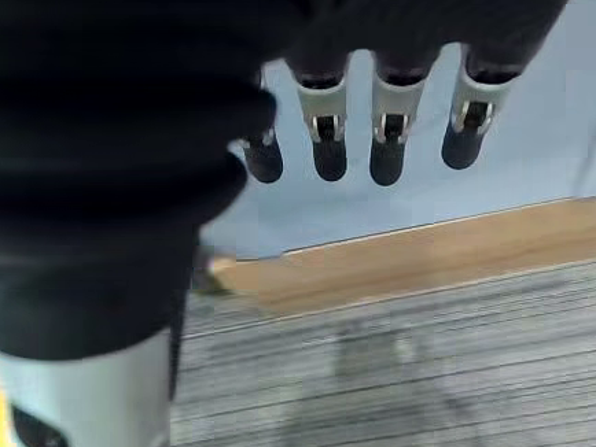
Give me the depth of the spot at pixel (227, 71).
6.3 centimeters
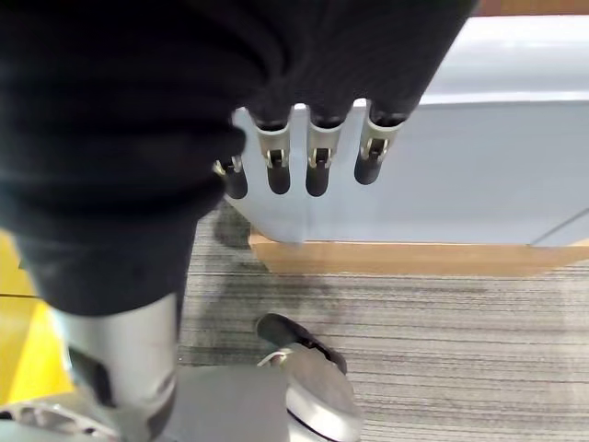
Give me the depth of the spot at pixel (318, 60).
7.1 centimeters
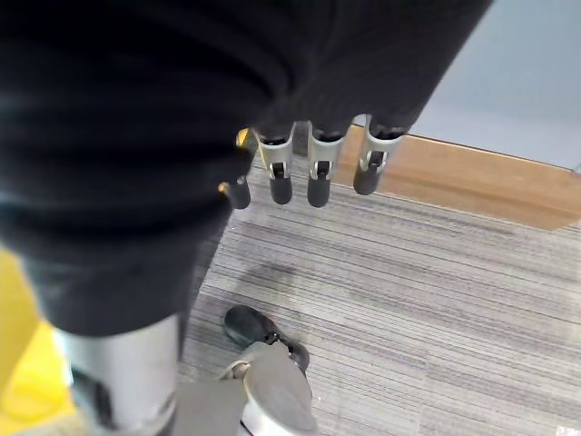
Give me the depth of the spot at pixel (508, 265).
58.0 centimeters
